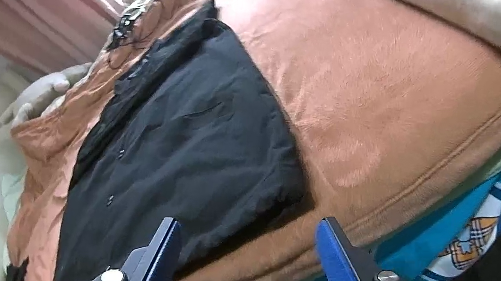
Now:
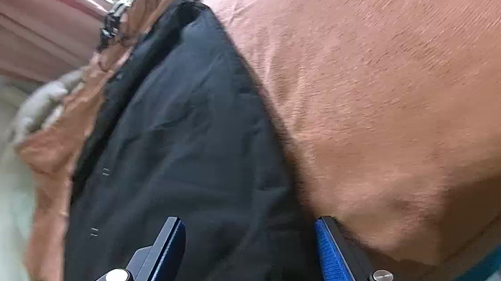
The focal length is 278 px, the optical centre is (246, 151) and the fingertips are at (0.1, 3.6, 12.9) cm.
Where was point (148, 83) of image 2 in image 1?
[172, 82]
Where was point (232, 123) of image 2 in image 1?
[253, 113]
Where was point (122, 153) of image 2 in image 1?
[144, 135]
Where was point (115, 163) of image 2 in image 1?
[136, 143]
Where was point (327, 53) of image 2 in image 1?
[322, 75]
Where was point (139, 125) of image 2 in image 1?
[162, 114]
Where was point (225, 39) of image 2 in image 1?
[246, 55]
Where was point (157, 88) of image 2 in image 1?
[180, 86]
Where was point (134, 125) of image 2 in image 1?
[157, 114]
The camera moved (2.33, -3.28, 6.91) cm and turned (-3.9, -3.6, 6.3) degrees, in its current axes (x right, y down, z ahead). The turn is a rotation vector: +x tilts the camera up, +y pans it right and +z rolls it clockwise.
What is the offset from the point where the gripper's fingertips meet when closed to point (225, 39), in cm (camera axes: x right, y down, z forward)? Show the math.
In image 1: (246, 55)
Lens distortion: small
Without the rotation = (246, 55) rotated by (3.9, 3.6, -6.3) degrees = (252, 33)
Shift in x = 252 - 225 = 27 px
Pixels from centre = 252 - 246 = 6 px
Depth = (focal length × move right - pixels from centre × move ahead) / shift = (278 × 2.33 - 6 × 6.91) / 27 = (647.74 - 41.46) / 27 = 606.28 / 27 = 22.5 cm
Right of the camera ≈ -1.8 cm
Down from the camera ≈ -9.7 cm
Offset = (right, down, depth) - fingertips = (-1.8, -9.7, 22.5) - (0.1, 3.6, 12.9) = (-1.9, -13.3, 9.6) cm
If I closed now, would that point be between the fingertips? no
